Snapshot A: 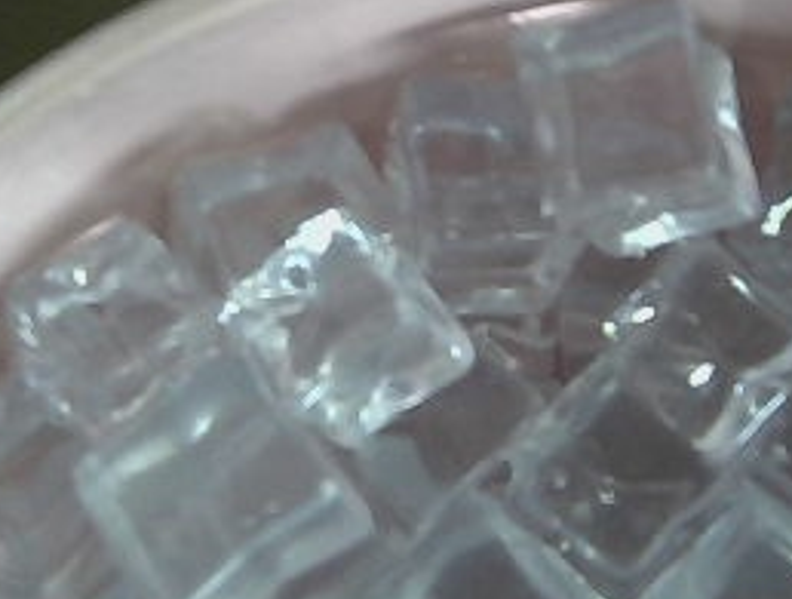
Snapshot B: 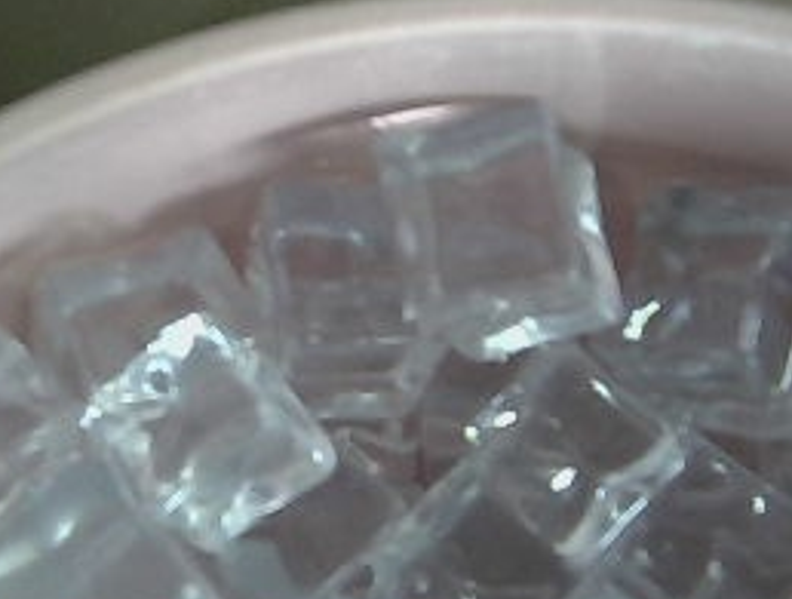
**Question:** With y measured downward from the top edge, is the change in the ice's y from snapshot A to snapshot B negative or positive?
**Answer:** Positive

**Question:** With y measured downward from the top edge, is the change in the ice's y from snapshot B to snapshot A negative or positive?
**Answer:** Negative

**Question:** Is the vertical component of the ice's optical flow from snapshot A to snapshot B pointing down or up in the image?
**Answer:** Down

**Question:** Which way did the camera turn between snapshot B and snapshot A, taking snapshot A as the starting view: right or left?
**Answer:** Right

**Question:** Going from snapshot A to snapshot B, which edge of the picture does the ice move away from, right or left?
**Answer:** Right

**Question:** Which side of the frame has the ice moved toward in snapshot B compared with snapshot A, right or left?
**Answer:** Left

